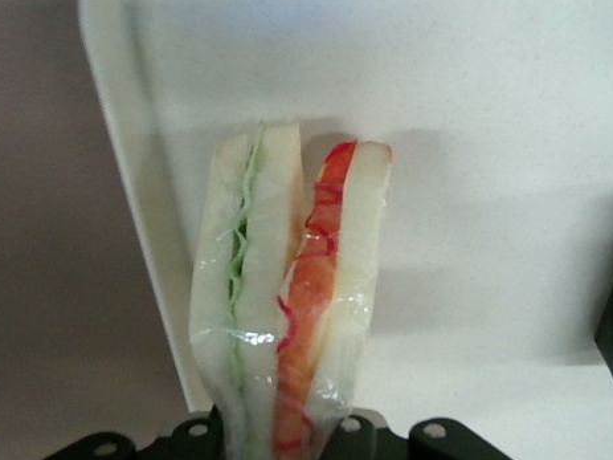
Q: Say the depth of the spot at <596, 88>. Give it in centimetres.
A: 15.9cm.
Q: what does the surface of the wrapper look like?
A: clear, shiny and wrinkled
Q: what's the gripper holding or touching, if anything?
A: looks like a wrapped sandwich pack
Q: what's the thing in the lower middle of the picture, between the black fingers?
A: sandwiches in clear plastic wrap
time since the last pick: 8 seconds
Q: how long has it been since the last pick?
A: it's been 8 seconds since the last pick.
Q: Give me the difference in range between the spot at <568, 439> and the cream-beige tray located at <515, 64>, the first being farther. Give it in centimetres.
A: 7.5cm.
